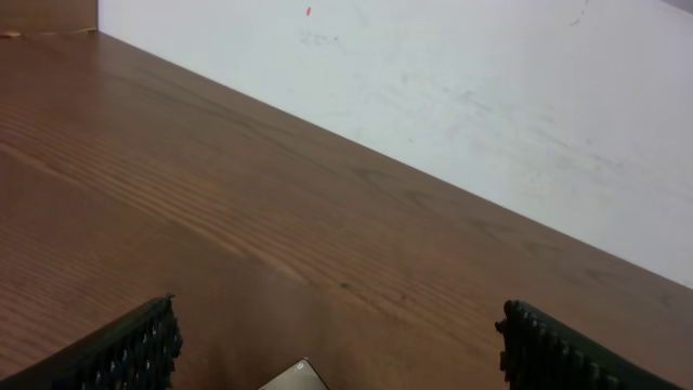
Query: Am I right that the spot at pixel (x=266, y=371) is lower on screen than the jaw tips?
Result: Yes.
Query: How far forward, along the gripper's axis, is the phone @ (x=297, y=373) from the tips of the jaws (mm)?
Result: Approx. 100 mm.
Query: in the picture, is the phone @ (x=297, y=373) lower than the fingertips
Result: Yes.
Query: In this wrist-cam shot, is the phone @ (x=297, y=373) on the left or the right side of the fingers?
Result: Left.
